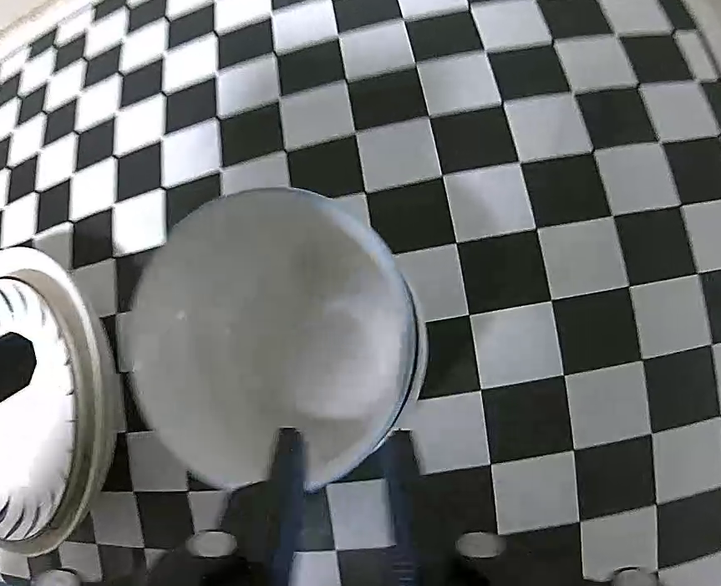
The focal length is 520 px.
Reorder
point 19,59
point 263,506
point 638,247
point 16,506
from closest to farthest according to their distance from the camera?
point 263,506, point 638,247, point 16,506, point 19,59

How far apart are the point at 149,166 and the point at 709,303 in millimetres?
344

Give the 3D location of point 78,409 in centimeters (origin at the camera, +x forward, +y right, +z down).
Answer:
(24.9, -15.3, 6.2)

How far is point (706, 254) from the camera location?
22.9cm

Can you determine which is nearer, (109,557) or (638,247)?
(638,247)

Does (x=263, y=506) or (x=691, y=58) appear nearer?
(x=263, y=506)

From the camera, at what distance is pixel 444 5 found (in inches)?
11.20

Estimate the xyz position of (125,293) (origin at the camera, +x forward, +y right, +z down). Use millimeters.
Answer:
(311, -150, -1)

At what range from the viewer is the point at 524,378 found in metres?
0.246

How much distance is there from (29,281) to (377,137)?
0.229m

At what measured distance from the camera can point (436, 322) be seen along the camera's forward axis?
0.854ft

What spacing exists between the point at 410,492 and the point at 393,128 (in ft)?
0.747

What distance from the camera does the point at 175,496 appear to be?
28.2cm

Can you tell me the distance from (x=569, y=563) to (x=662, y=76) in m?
0.272

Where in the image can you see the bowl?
(271,331)

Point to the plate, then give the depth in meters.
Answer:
[38,405], 0.284 meters

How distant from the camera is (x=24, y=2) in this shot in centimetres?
38.0

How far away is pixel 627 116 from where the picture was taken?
249mm

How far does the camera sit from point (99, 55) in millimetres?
352
